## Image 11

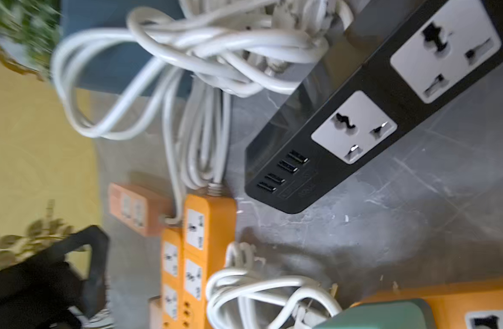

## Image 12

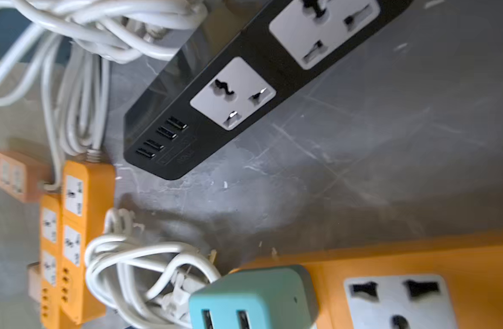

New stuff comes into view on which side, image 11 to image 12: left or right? right
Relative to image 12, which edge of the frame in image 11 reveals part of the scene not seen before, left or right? left
